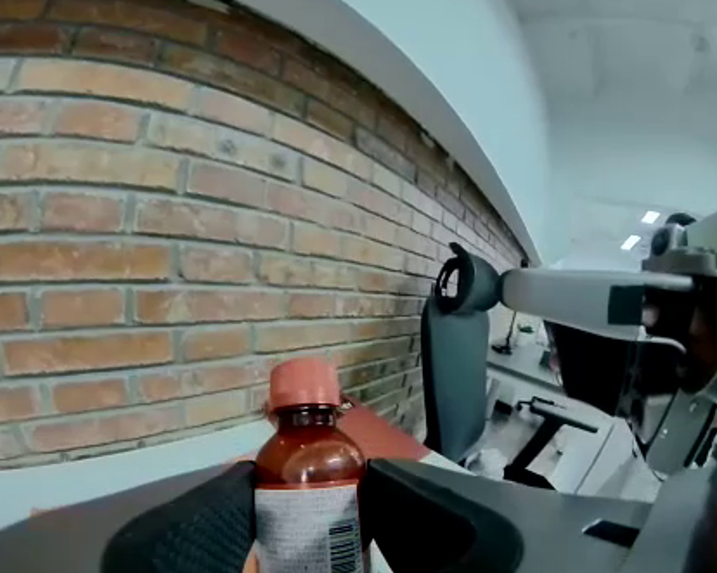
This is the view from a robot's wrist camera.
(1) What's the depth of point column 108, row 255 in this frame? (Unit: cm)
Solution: 22.4 cm
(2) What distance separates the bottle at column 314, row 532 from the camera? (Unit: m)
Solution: 0.061 m
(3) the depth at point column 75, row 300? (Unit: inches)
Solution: 7.7 in
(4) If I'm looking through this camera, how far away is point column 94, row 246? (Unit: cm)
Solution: 21.1 cm
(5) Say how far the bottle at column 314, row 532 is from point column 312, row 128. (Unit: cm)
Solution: 51.6 cm
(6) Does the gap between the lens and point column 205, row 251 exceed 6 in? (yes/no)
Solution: Yes
